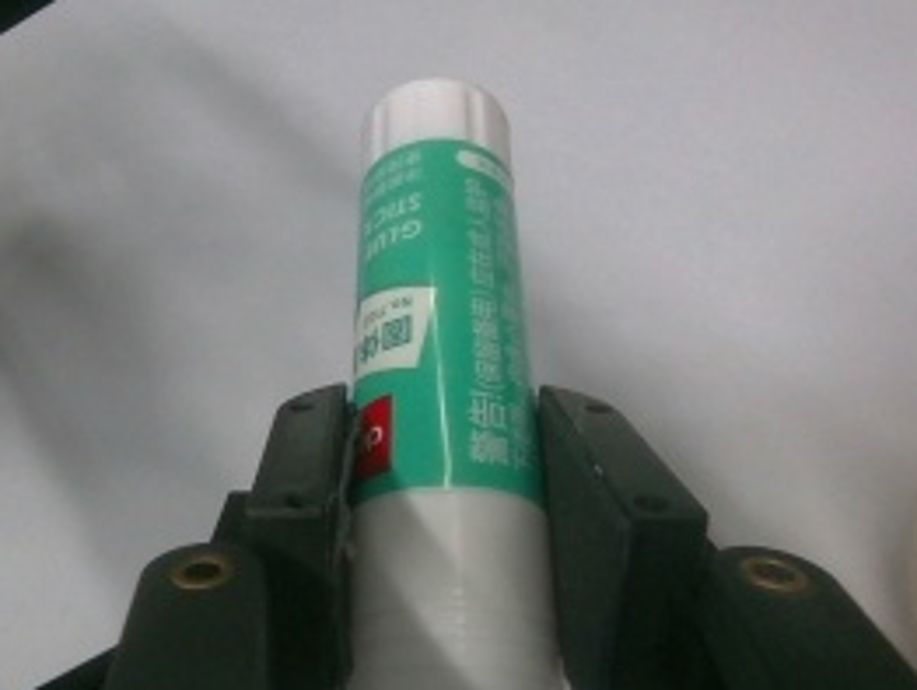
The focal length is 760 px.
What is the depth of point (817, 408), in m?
0.179
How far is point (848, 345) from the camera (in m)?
0.185
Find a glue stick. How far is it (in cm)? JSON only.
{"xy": [453, 684], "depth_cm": 6.9}
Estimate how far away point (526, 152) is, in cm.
23.4
